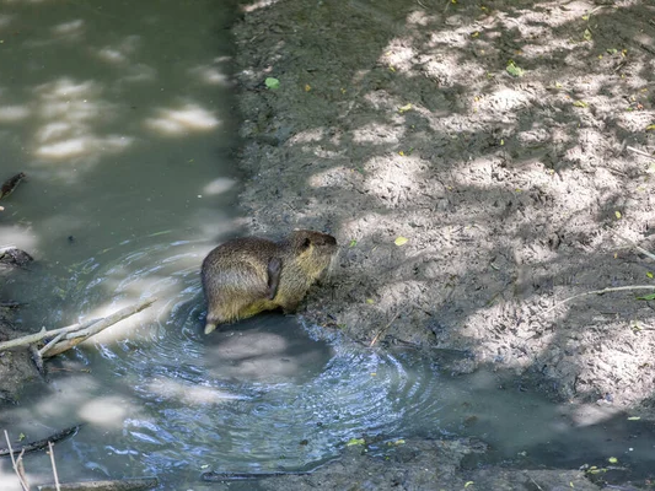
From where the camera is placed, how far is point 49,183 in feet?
43.1

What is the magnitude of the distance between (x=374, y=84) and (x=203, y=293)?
3.29 metres

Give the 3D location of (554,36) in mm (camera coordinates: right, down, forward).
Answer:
(1751, -1614, 13951)

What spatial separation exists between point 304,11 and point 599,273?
566 cm

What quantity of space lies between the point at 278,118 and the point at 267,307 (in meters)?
2.97

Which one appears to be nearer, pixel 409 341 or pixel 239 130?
pixel 409 341

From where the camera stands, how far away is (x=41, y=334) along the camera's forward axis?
976 centimetres

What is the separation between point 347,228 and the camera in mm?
12040

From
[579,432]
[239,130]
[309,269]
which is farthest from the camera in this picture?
[239,130]

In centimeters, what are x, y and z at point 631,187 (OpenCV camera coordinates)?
(197, -38, 1175)

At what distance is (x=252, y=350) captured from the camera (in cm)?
1067

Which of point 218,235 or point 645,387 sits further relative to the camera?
point 218,235

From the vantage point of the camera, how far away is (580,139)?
12.4 m

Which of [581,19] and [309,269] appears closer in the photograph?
[309,269]

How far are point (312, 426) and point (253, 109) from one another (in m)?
5.22

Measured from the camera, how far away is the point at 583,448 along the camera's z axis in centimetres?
904

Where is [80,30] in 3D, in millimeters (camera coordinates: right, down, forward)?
(-2196, -1917, 16087)

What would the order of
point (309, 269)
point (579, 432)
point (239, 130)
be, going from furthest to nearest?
point (239, 130)
point (309, 269)
point (579, 432)

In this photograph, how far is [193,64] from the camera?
15372 mm

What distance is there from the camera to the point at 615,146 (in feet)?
40.3

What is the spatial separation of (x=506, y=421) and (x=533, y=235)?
7.36 feet

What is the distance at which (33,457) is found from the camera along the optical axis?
8.98 metres

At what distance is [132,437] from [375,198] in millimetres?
3493
